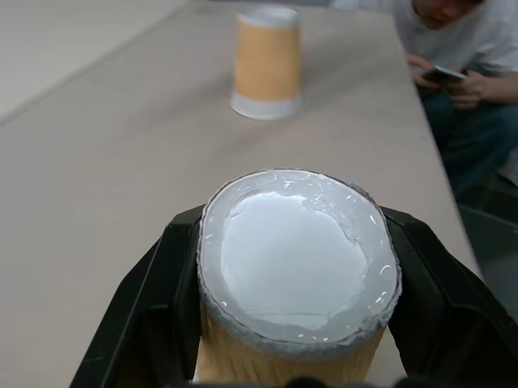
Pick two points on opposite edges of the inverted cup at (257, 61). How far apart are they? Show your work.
Physical span ≈ 6.0 cm
Edge pixels: (234, 60), (300, 64)
Span in the image = sqrt((300 - 234)^2 + (64 - 60)^2) = 66 px
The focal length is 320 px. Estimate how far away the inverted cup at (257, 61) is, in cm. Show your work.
Depth = focal length * physical span / span in the image = 320 * 6.0 / 66 = 29.1 cm
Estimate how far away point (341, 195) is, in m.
0.079
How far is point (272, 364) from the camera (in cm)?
6.1
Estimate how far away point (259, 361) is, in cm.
6.2
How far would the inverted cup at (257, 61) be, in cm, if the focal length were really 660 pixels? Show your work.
Depth = focal length * physical span / span in the image = 660 * 6.0 / 66 = 60.0 cm
